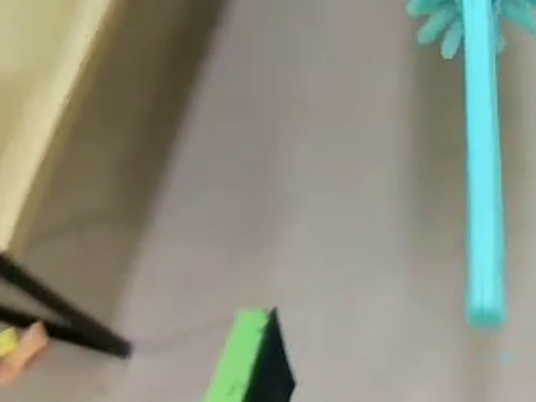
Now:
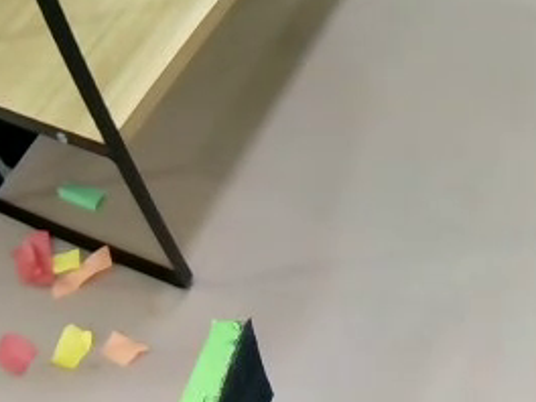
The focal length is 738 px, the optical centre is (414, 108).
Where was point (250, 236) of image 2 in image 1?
[182, 285]
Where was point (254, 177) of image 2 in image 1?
[175, 215]
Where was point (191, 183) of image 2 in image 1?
[111, 234]
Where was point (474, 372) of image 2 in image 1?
out of view
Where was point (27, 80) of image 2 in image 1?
out of view
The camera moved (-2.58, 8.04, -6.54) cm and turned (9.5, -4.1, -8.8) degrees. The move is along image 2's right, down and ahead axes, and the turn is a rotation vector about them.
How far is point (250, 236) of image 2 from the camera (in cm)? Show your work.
Match in image 1: (182, 285)
Lens distortion: too large to triangulate
Depth ≈ 52.4 cm
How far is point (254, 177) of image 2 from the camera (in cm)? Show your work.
Match in image 1: (175, 215)
Lens distortion: too large to triangulate
Depth ≈ 55.8 cm
